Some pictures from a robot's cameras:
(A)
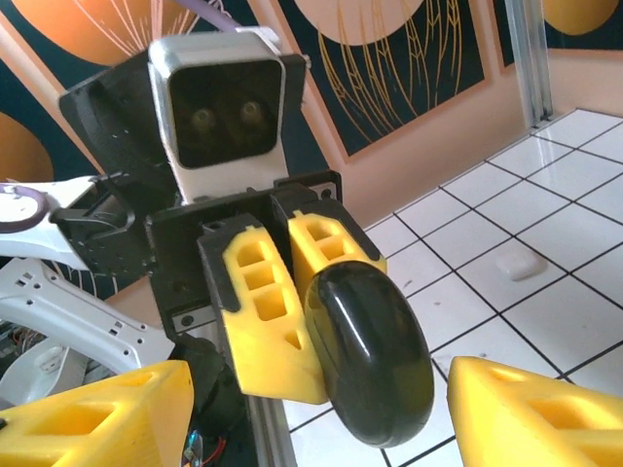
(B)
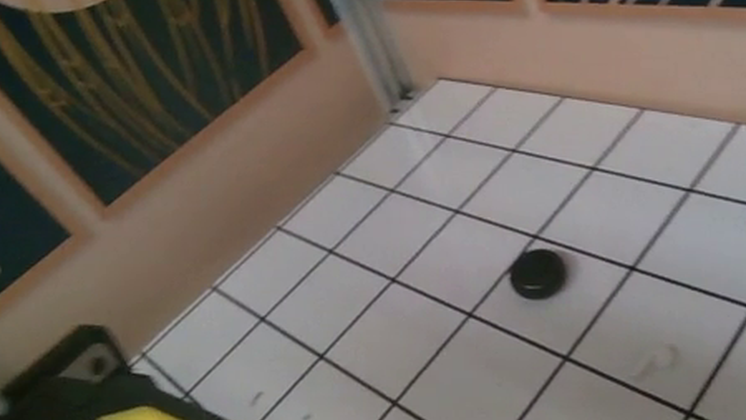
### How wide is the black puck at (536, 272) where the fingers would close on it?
5.1 centimeters

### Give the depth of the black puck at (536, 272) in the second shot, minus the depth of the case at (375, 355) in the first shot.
46.3 centimeters

